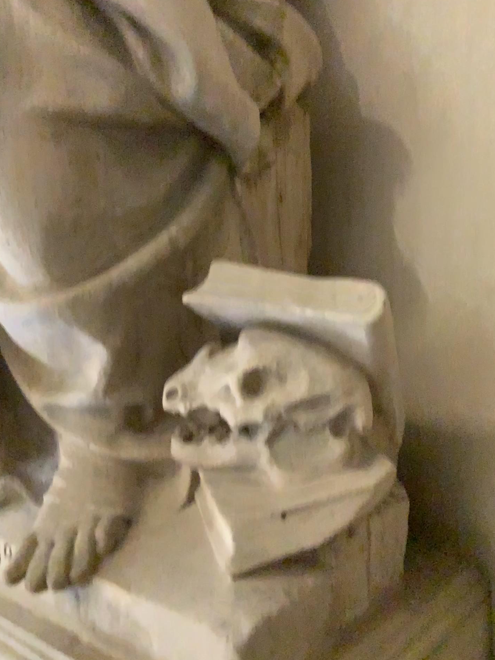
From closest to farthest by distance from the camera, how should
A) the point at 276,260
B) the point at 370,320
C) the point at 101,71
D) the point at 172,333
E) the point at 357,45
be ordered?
the point at 370,320, the point at 101,71, the point at 172,333, the point at 276,260, the point at 357,45

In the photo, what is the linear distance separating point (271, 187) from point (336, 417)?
2.42 ft

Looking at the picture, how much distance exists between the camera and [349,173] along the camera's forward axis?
182cm

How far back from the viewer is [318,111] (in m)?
1.93

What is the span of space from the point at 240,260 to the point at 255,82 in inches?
16.6

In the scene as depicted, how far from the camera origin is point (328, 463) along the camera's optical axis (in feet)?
3.36

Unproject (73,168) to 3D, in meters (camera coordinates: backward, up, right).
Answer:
(-1.04, 0.30, -0.33)

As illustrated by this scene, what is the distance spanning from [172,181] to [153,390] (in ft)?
1.52

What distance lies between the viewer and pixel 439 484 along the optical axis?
5.01 ft

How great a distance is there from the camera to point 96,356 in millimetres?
1131

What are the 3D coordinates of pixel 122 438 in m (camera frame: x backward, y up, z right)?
(-1.22, -0.24, -0.27)

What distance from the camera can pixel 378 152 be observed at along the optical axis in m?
1.72

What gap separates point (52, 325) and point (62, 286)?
0.26 feet

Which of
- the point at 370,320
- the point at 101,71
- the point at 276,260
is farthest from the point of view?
the point at 276,260

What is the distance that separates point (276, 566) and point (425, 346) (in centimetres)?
82

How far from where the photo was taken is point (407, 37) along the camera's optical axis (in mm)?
1621

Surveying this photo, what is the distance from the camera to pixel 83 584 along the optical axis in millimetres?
1047

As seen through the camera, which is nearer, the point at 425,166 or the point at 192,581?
the point at 192,581

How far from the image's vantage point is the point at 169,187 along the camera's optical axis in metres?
1.21

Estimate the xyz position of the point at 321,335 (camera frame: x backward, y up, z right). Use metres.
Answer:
(-1.05, -0.01, 0.14)

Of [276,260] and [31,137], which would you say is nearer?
[31,137]

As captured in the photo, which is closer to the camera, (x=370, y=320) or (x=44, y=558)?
(x=370, y=320)

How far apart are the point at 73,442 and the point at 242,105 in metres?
0.82
